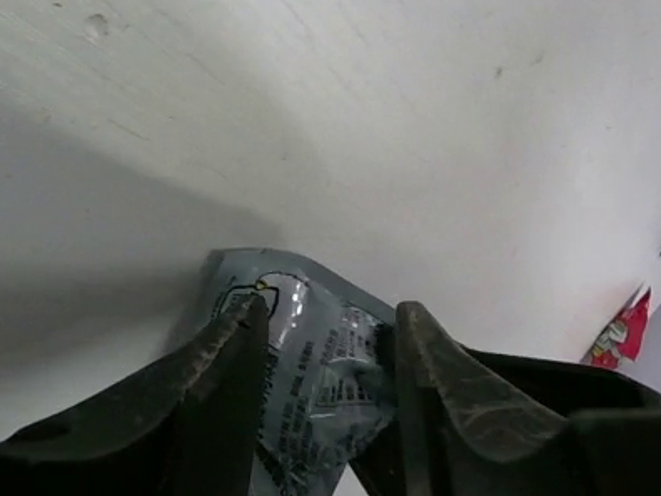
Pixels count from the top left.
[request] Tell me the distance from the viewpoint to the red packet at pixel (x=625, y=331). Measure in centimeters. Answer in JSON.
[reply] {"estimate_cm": 57.2}
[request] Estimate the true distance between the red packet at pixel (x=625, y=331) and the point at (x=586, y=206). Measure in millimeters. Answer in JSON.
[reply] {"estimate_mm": 297}
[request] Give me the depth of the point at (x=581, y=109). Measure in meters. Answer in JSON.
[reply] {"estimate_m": 0.248}
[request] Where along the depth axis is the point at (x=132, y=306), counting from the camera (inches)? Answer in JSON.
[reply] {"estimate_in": 5.6}
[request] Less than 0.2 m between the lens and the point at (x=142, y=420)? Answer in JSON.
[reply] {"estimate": true}
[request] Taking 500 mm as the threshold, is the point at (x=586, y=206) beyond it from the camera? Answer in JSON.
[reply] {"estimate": false}
